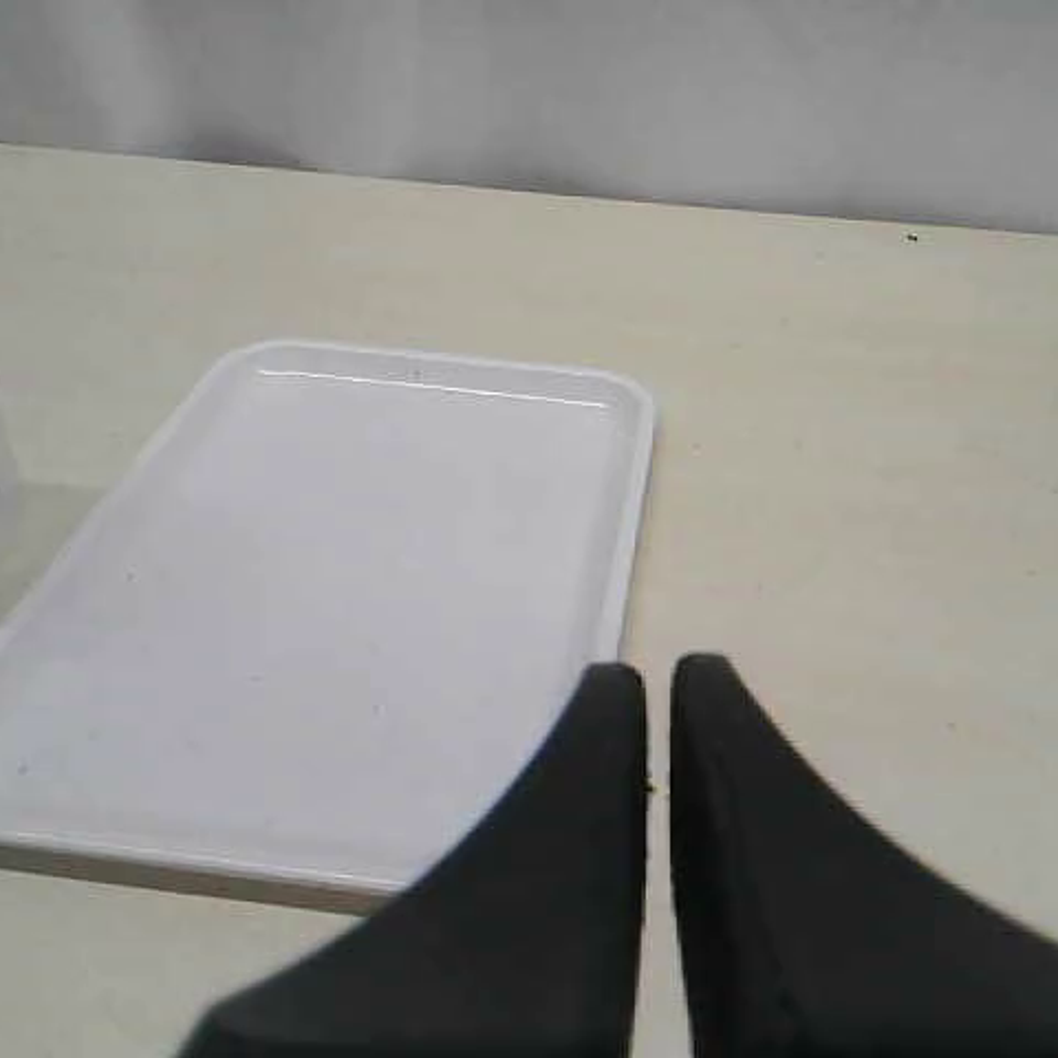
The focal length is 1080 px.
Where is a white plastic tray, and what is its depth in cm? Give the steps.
Position in the image: (300, 649)
Edges: (44, 577), (615, 648)
Apparent size = √((615 - 44)² + (648 - 577)²) = 575 px
Physical size ≈ 20.7 cm
Depth = focal length · physical size / apparent size = 1080 · 20.7 / 575 = 38.9 cm
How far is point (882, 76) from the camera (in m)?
0.631
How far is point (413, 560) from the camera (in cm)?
41.7
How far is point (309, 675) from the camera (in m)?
0.369
